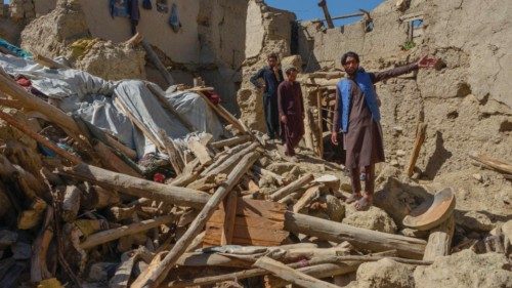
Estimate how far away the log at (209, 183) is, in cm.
428.5
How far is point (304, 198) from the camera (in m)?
4.57
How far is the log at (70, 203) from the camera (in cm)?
352.1
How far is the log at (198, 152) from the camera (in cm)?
567.0
